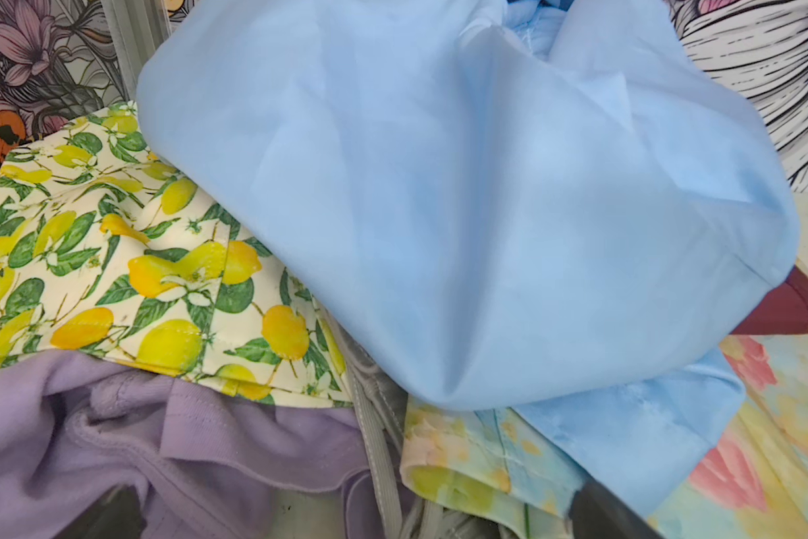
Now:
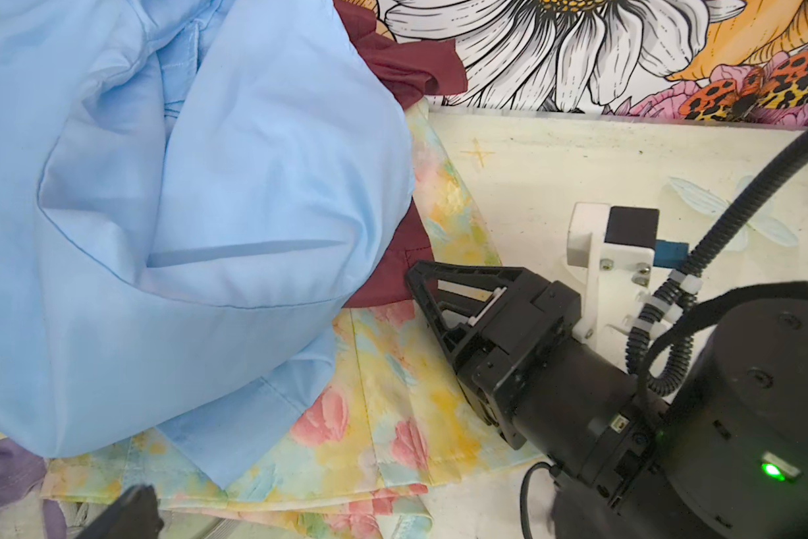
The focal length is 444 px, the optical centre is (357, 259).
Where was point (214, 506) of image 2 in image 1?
out of view
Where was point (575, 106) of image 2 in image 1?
out of view
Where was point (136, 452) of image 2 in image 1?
[510, 442]
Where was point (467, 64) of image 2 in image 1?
hidden
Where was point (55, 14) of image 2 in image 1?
[421, 0]
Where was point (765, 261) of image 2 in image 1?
out of view
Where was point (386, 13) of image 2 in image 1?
hidden
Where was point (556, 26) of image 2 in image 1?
out of view
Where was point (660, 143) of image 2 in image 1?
out of view
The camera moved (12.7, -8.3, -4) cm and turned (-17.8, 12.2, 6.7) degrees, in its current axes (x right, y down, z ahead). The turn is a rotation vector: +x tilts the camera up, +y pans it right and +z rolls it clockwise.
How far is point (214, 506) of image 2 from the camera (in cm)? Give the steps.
Same point in image 1: out of view, so can't triangulate
Estimated depth ≈ 21.8 cm
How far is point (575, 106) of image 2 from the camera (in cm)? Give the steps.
Same point in image 1: out of view, so can't triangulate
Estimated depth ≈ 49.3 cm
